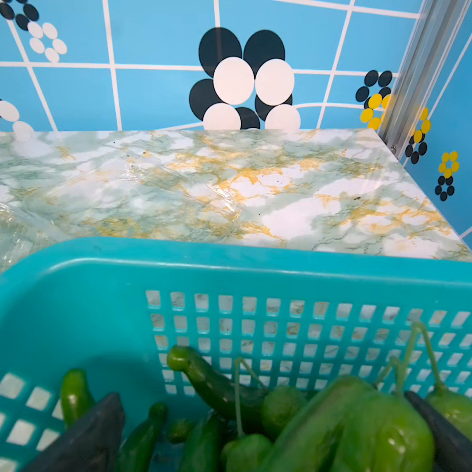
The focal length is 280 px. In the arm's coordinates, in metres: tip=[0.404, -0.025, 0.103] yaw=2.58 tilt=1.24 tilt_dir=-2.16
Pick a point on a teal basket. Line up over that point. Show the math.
Teal basket: pixel (227, 258)
Going straight down, the gripper lands at: (241, 463)
Error right in the image: about -0.012 m
Error up in the image: about 0.044 m
Image right, in the arm's axes = (cos(yaw), sin(yaw)) = (cos(2.58), sin(2.58)) = (-0.846, 0.533)
Image up, in the arm's axes = (-sin(yaw), cos(yaw)) = (-0.533, -0.846)
Move = error right * image right + error up * image up = -0.012 * (-0.846, 0.533) + 0.044 * (-0.533, -0.846) = (-0.013, -0.044) m
New position = tip + move = (0.404, -0.025) + (-0.013, -0.044) = (0.391, -0.069) m
Distance to move = sqrt((-0.013)^2 + (-0.044)^2) = 0.046 m
Lined up before moving (within 0.02 m)? 0.046 >= 0.02, so no
